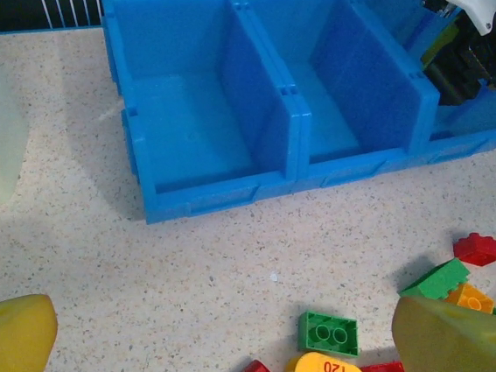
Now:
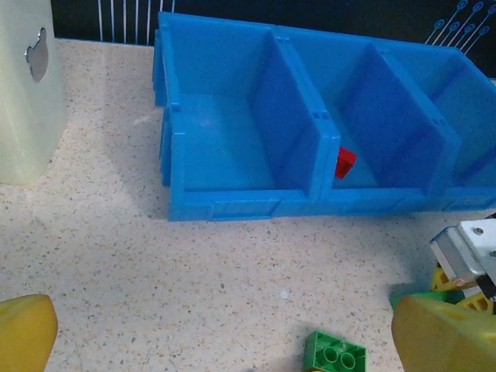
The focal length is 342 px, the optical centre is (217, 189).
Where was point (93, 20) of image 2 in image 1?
[37, 7]
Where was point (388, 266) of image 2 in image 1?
[375, 230]
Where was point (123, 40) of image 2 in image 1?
[75, 24]
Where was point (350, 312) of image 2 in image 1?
[340, 283]
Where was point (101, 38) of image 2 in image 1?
[50, 26]
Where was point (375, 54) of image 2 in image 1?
[344, 4]
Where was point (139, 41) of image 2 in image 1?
[92, 22]
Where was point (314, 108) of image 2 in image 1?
[281, 83]
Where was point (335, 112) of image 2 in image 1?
[310, 71]
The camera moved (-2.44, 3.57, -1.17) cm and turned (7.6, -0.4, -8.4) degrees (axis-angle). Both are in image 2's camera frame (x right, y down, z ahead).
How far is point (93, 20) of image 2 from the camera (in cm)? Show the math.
Same point in image 1: (37, 7)
Lens distortion: small
Without the rotation = (37, 7) rotated by (-7.6, 0.4, 8.4) degrees = (75, 40)
Shift in y = 40 - 20 = 20 px
Pixels from centre = 40 - 189 = -149 px
Depth = (focal length · move down - pixels from centre · move ahead) / shift = (342 · 3.57 - (-149) · (-1.17)) / 20 = (1220.94 - 174.33) / 20 = 1046.61 / 20 = 52.3 cm
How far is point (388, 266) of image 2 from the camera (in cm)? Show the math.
Same point in image 1: (375, 230)
Lens distortion: small
Without the rotation = (375, 230) rotated by (-7.6, 0.4, 8.4) degrees = (371, 301)
Shift in y = 301 - 266 = 35 px
Pixels from centre = 301 - 189 = 112 px
Depth = (focal length · move down - pixels from centre · move ahead) / shift = (342 · 3.57 - 112 · (-1.17)) / 35 = (1220.94 - (-131.04)) / 35 = 1351.98 / 35 = 38.6 cm
